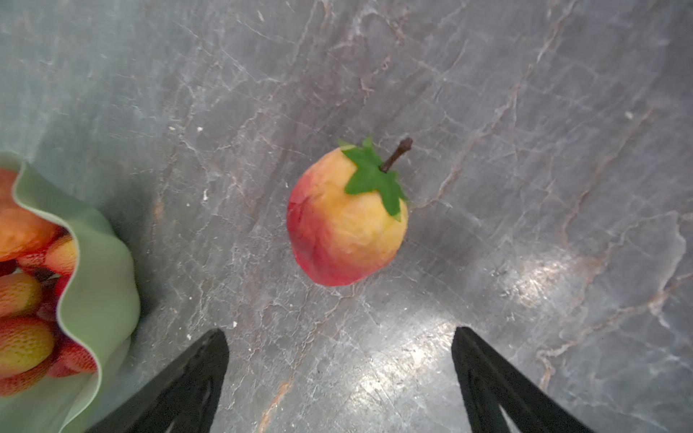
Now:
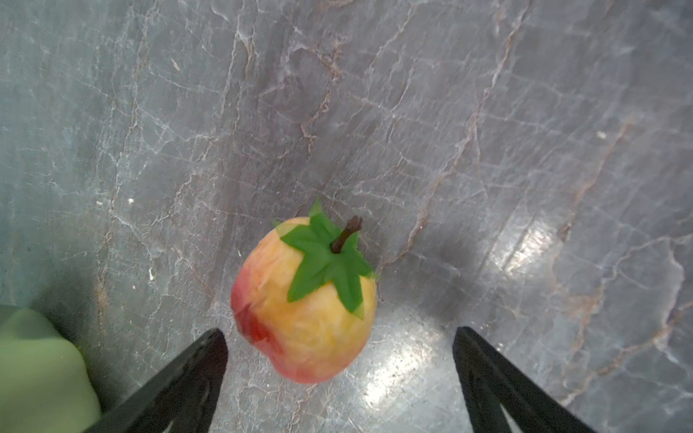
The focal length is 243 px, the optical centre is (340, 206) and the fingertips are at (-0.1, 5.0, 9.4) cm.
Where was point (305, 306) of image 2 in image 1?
[355, 203]
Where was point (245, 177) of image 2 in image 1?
[304, 119]
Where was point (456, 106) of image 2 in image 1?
[501, 76]
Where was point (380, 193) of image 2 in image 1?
[421, 146]
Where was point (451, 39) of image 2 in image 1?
[506, 18]
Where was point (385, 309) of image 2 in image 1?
[408, 248]
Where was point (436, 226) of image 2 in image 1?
[466, 180]
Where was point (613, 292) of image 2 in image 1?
[618, 257]
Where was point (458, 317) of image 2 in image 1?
[472, 263]
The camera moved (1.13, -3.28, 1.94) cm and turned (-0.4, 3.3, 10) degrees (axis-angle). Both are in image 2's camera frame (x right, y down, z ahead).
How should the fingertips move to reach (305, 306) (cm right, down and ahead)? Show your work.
In image 1: (355, 203)
Lens distortion: small
Corrected for the turn = (355, 203) rotated by (0.4, -3.3, -10) degrees = (340, 200)
Parallax in y = 200 - 306 = -106 px
Pixels from centre = 200 - 206 = -6 px
Depth = (focal length * move down - pixels from centre * move ahead) / parallax = (243 * (-3.28) - (-6) * 1.94) / (-106) = (-797.04 - (-11.64)) / (-106) = -785.4 / (-106) = 7.4 cm
Right of the camera ≈ -1.1 cm
Down from the camera ≈ 2.9 cm
From the fingertips = (right, down, depth) - fingertips = (-1.1, 2.9, 7.4) - (-0.1, 5.0, 9.4) = (-1.0, -2.1, -2.0) cm
Between the fingers? no
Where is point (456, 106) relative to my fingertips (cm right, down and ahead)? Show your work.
In image 1: (501, 76)
Lens distortion: small
Corrected for the turn = (501, 76) rotated by (0.4, -3.3, -10) degrees = (458, 54)
Parallax in y = 54 - 106 = -52 px
Pixels from centre = 54 - 206 = -152 px
Depth = (focal length * move down - pixels from centre * move ahead) / parallax = (243 * (-3.28) - (-152) * 1.94) / (-52) = (-797.04 - (-294.88)) / (-52) = -502.16 / (-52) = 9.7 cm
Right of the camera ≈ 4.6 cm
Down from the camera ≈ -3.8 cm
From the fingertips = (right, down, depth) - fingertips = (4.6, -3.8, 9.7) - (-0.1, 5.0, 9.4) = (4.7, -8.8, 0.3) cm
Between the fingers? no
